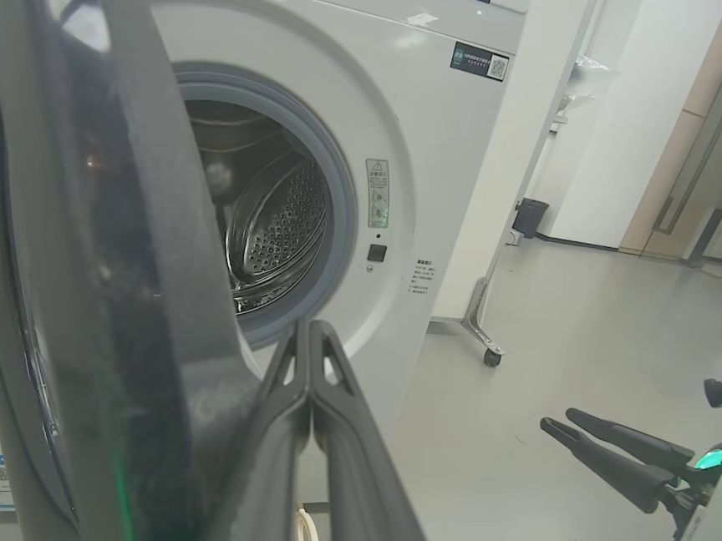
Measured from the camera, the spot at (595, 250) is 3.74 meters away.
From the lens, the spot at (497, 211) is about 1.27 meters away.
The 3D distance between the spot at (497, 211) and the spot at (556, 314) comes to 0.87 meters.
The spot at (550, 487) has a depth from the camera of 0.89 meters.
